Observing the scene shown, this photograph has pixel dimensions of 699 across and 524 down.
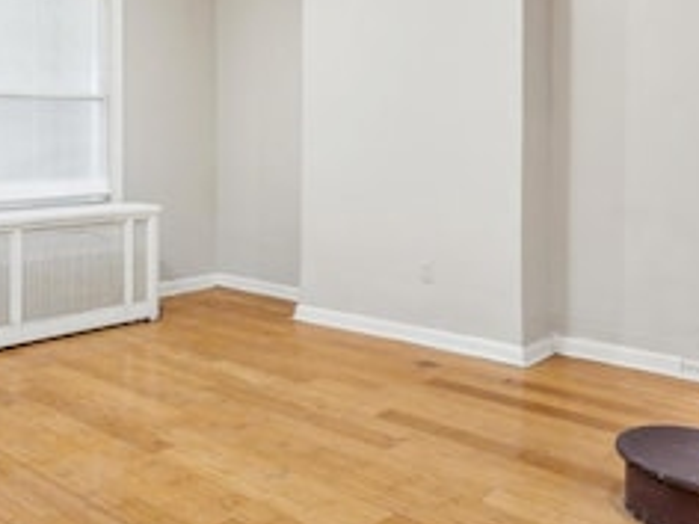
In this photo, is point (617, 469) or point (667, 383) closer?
point (617, 469)

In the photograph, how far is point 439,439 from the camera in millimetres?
3542

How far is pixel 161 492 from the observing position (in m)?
2.88

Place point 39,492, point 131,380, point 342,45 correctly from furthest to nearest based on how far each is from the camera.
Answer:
point 342,45 → point 131,380 → point 39,492

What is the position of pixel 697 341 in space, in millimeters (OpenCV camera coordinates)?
(1665, 345, 4546)

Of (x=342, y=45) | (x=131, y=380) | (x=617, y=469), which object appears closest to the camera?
(x=617, y=469)

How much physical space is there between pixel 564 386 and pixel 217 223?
3.18m

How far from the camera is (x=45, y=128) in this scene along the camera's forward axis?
5274 mm

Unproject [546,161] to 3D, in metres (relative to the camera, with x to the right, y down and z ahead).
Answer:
(1.06, -0.60, 4.81)

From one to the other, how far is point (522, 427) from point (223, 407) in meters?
1.27

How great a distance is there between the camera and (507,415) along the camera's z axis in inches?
152

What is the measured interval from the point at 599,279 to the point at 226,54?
326 cm

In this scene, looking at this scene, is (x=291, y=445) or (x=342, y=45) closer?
(x=291, y=445)

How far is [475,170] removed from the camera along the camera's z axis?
185 inches

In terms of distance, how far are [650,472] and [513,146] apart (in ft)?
6.92

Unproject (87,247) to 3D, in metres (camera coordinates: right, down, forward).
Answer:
(-1.67, -0.09, 4.96)

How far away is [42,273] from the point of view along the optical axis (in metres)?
4.70

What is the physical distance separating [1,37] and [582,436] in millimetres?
4021

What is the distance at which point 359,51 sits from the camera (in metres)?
5.04

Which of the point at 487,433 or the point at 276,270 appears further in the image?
the point at 276,270

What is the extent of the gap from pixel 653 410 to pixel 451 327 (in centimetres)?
118

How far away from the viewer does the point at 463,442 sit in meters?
3.52

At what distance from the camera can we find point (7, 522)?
2.59 metres
